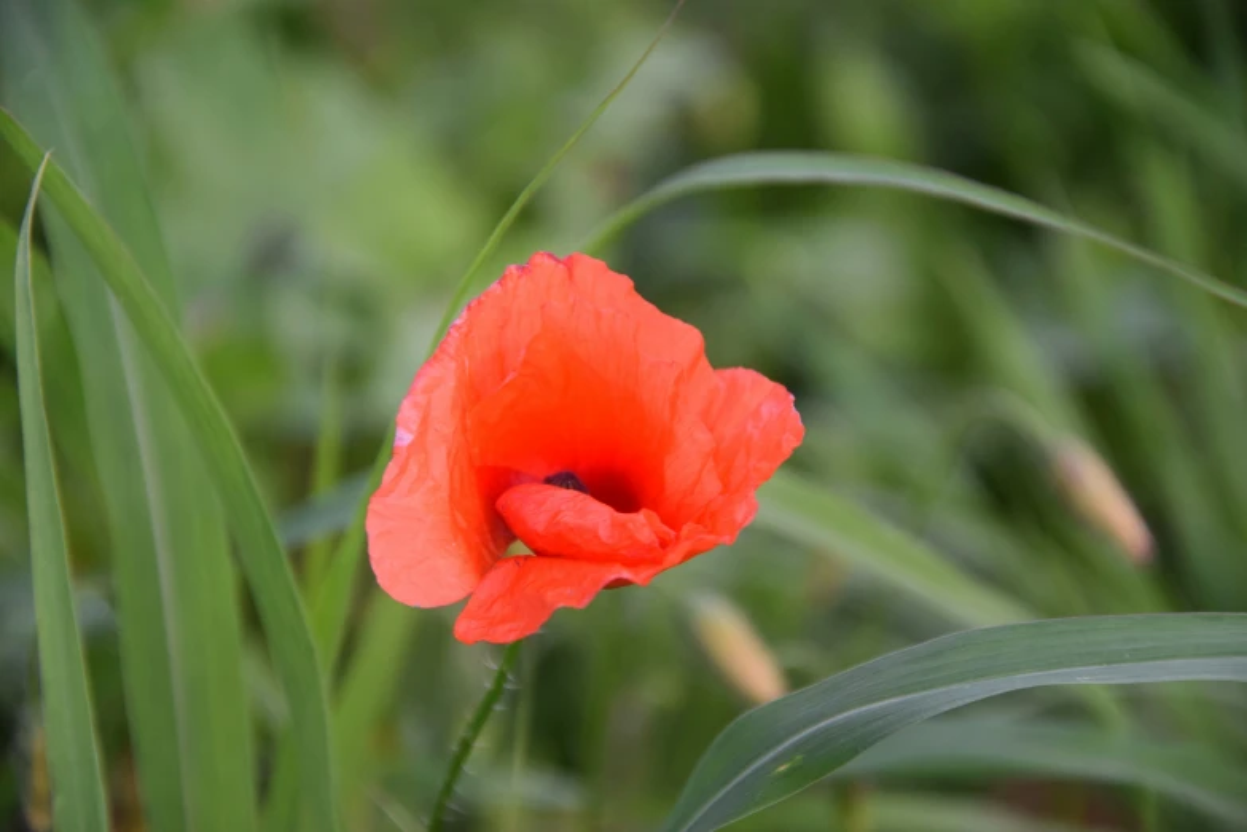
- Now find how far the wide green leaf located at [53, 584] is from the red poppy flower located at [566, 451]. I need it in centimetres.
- 7.0 centimetres.
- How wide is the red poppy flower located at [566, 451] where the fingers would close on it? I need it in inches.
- 2.1 inches.
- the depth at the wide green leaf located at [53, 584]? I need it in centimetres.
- 22.2 centimetres.
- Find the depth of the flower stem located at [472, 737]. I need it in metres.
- 0.215 metres.
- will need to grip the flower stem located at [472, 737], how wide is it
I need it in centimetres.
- 0.2 centimetres.
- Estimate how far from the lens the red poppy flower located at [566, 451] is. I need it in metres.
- 0.225 metres.
